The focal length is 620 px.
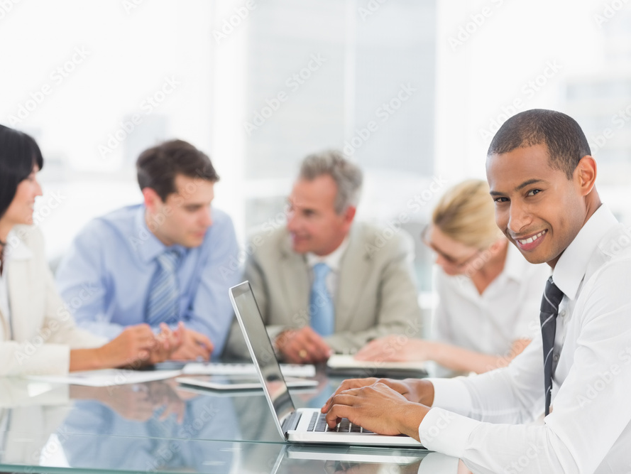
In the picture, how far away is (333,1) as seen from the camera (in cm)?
421

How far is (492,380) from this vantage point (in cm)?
150

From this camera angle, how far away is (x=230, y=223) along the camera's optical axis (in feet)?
9.42

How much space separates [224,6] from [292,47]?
562 millimetres

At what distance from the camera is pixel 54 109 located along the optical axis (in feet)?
12.1

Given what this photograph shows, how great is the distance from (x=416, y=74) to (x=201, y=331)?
243cm

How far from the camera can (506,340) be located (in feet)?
8.12

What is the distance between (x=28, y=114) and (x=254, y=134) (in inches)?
59.7

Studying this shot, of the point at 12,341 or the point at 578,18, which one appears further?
the point at 578,18

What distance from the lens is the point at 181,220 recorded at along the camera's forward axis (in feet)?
8.54

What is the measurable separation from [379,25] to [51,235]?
251cm

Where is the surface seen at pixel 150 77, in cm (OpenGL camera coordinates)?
(-109, 105, -410)

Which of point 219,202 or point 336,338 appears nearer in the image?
point 336,338

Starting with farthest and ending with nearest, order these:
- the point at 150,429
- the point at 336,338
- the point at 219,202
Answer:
1. the point at 219,202
2. the point at 336,338
3. the point at 150,429

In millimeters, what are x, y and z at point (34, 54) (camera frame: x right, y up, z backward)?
(-1625, 1055, -3592)

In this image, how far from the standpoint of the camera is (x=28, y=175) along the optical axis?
6.45ft

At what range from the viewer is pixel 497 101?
4.01 metres

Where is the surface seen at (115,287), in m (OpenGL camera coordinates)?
(-0.84, -0.21, -2.59)

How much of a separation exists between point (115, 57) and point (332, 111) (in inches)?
56.8

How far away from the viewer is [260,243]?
2870 mm

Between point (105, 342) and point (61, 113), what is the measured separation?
1.98m

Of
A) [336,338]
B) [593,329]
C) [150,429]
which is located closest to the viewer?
[593,329]

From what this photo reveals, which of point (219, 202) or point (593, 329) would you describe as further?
point (219, 202)
